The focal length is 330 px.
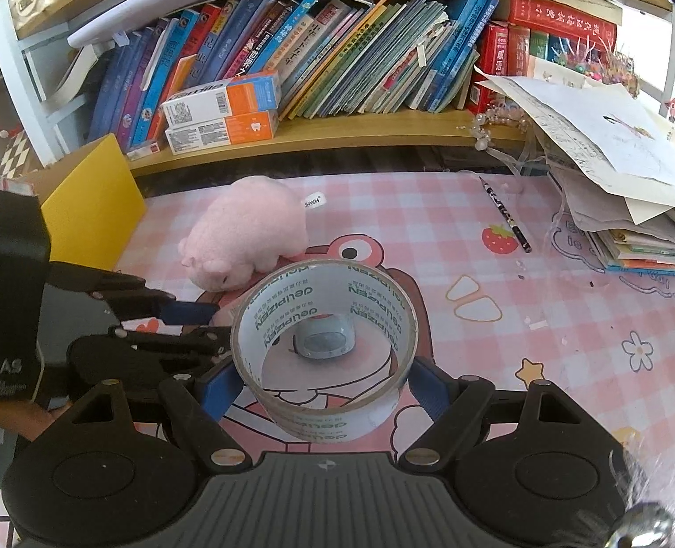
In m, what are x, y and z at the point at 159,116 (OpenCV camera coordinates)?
(-0.261, -0.238, 0.399)

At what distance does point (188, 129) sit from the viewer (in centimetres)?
36.5

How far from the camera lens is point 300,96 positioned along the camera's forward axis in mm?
392

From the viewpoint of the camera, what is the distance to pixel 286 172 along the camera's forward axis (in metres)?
0.490

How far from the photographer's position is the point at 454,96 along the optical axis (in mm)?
405

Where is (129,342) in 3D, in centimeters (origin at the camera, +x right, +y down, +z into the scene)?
(-10.5, 3.4, 14.2)

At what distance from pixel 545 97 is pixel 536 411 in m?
0.293

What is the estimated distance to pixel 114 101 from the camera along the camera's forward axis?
0.369 metres

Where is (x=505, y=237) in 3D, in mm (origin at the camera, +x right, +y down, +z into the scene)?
(165, -36, 295)

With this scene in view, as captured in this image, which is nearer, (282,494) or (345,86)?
(282,494)

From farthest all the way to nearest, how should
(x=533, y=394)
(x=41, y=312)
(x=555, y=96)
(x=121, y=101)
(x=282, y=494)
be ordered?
1. (x=121, y=101)
2. (x=555, y=96)
3. (x=41, y=312)
4. (x=533, y=394)
5. (x=282, y=494)

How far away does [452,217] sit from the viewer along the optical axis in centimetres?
31.8

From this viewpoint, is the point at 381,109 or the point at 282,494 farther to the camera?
the point at 381,109

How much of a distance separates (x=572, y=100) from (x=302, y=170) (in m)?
0.387

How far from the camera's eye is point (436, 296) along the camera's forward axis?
0.255 metres

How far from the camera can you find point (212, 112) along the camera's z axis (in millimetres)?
351

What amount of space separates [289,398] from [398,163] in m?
0.424

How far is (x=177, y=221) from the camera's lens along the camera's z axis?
0.355 metres

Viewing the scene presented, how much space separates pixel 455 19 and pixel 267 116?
0.920 ft

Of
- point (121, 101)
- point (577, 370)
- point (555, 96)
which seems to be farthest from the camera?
point (121, 101)

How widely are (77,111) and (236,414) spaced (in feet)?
1.782

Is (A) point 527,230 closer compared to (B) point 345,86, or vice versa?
(A) point 527,230

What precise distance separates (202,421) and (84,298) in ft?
0.473
